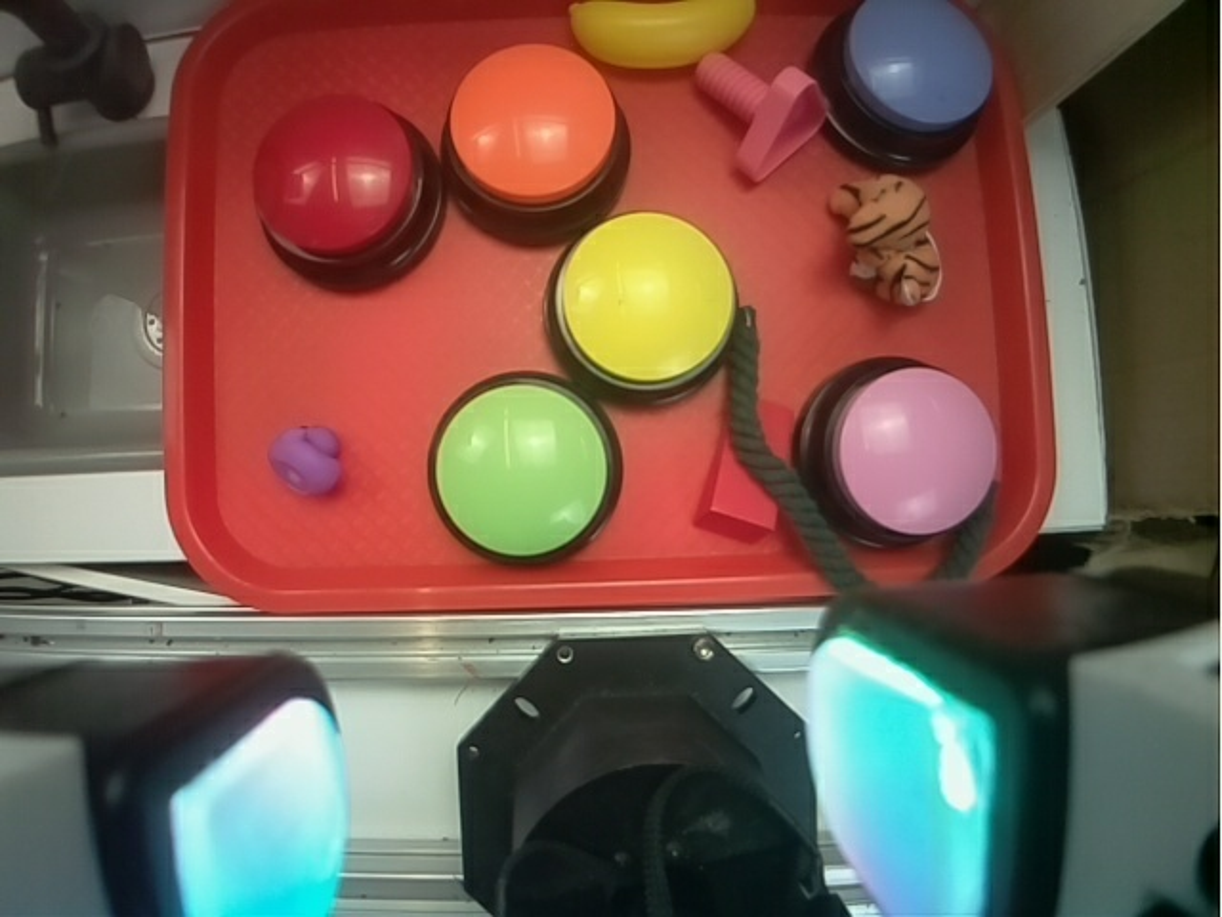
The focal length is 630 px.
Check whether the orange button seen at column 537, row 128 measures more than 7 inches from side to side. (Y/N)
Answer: N
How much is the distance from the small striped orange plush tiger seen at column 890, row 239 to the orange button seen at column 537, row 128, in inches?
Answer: 6.3 inches
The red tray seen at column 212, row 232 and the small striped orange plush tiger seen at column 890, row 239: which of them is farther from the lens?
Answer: the red tray
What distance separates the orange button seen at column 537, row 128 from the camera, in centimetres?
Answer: 27.2 centimetres
